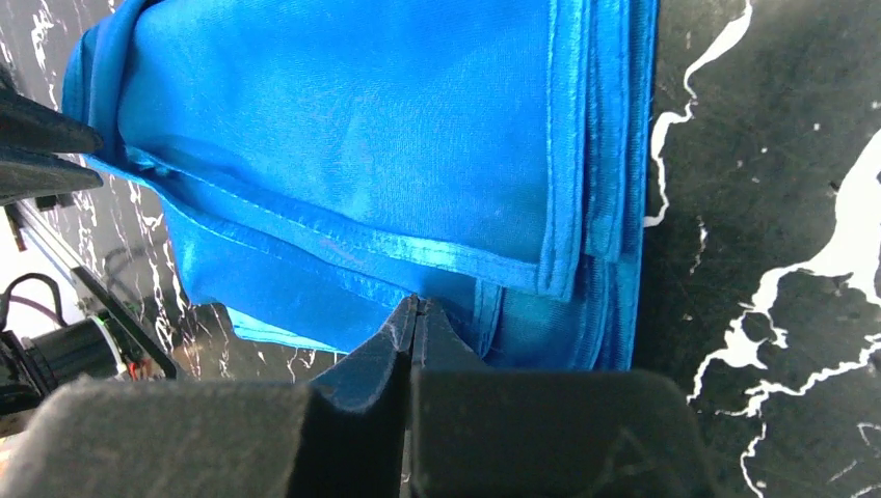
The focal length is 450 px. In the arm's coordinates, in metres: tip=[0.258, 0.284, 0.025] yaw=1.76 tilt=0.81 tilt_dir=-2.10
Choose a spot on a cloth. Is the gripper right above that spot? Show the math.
Cloth: pixel (383, 147)
Spot straight below the gripper: (426, 301)
Offset right in the image ≈ -0.017 m
Offset up in the image ≈ 0.050 m
Image right, in the arm's axes = (cos(yaw), sin(yaw)) = (cos(1.76), sin(1.76)) = (-0.188, 0.982)
Image up, in the arm's axes = (-sin(yaw), cos(yaw)) = (-0.982, -0.188)
Move = offset right · image right + offset up · image up = -0.017 · (-0.188, 0.982) + 0.050 · (-0.982, -0.188) = (-0.046, -0.026) m
Goal = tip + move = (0.258, 0.284) + (-0.046, -0.026) = (0.212, 0.258) m
Distance to move = √((-0.046)² + (-0.026)²) = 0.053 m
Lined up (within 0.02 m)? 0.053 ≥ 0.02, so no
